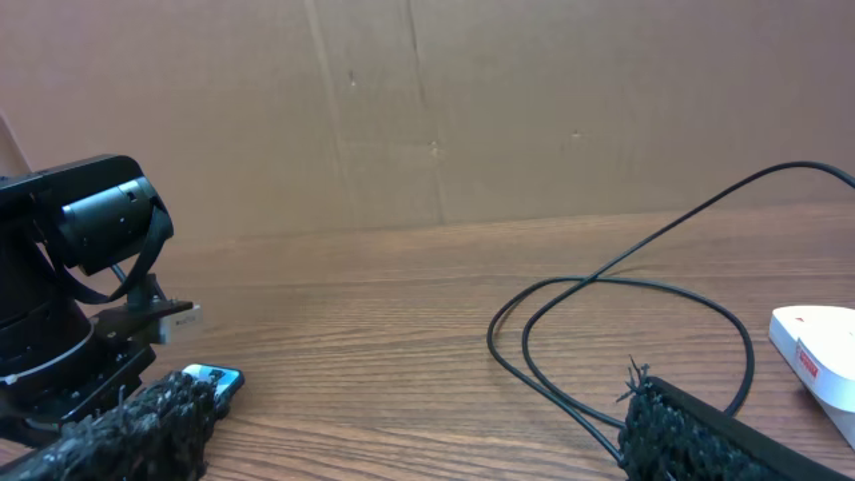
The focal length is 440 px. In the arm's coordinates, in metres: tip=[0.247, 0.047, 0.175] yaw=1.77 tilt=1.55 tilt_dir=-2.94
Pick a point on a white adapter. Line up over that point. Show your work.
White adapter: at (811, 329)
Spot straight below the gripper: below the image
Gap right in the image: about 0.241 m
Gap up in the image: about 0.169 m
Image right, in the arm's axes = (cos(yaw), sin(yaw)) = (cos(1.77), sin(1.77)) = (-0.198, 0.980)
Image up, in the arm's axes = (-sin(yaw), cos(yaw)) = (-0.980, -0.198)
Move = gap right * image right + gap up * image up = 0.241 * (-0.198, 0.980) + 0.169 * (-0.980, -0.198) = (-0.213, 0.203) m
New position = tip + move = (0.247, 0.047) + (-0.213, 0.203) = (0.034, 0.250) m
Distance to move = sqrt((-0.213)^2 + 0.203^2) = 0.294 m
Already lined up (within 0.02 m)? 0.294 >= 0.02, so no
